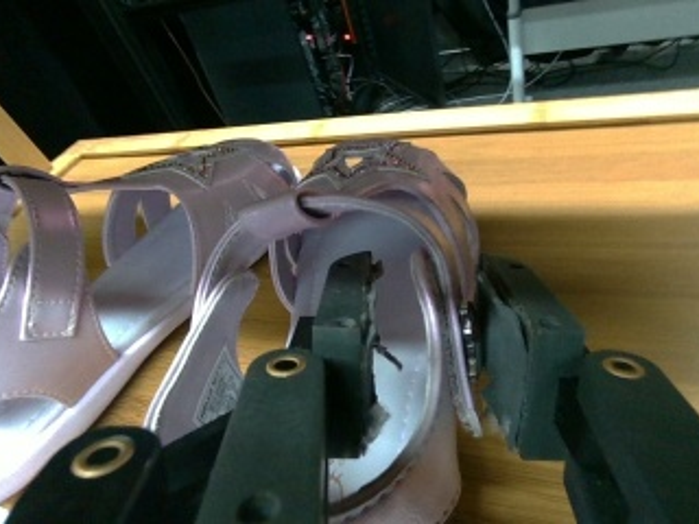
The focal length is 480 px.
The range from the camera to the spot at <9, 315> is fourteen centimetres.
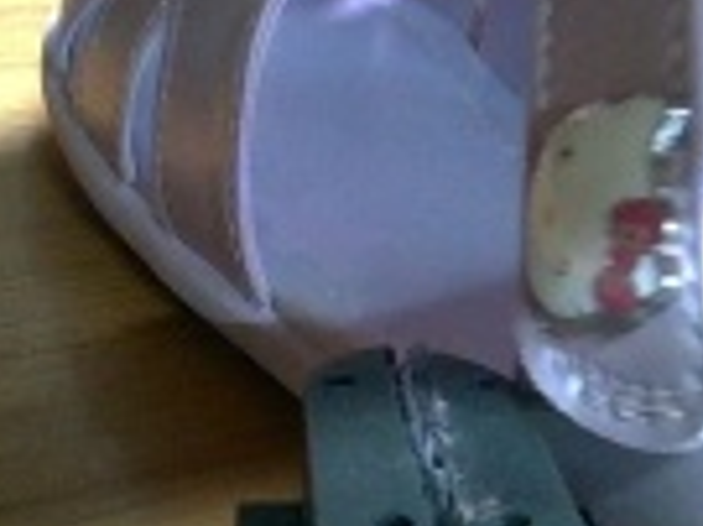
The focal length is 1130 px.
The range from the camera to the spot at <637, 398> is nine centimetres.
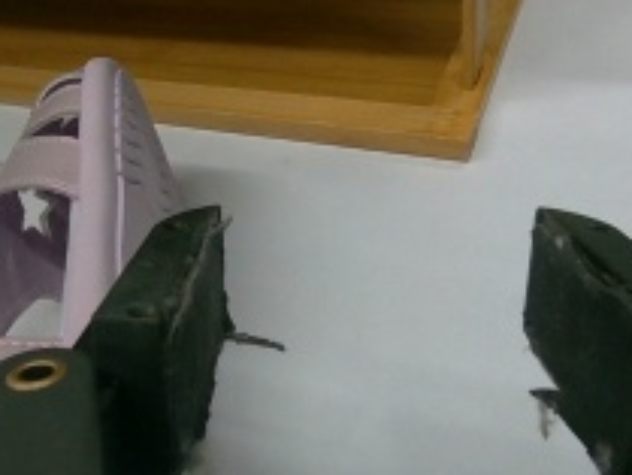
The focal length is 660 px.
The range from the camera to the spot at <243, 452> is seventeen centimetres.
